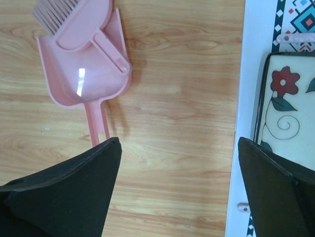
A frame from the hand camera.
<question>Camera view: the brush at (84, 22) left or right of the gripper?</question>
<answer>Hmm, left.</answer>
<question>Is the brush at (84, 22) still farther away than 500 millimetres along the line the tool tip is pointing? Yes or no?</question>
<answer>No</answer>
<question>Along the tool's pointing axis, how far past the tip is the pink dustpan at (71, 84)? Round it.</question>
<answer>Roughly 18 centimetres.</answer>
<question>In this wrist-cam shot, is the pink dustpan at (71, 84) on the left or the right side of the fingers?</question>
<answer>The pink dustpan at (71, 84)? left.</answer>
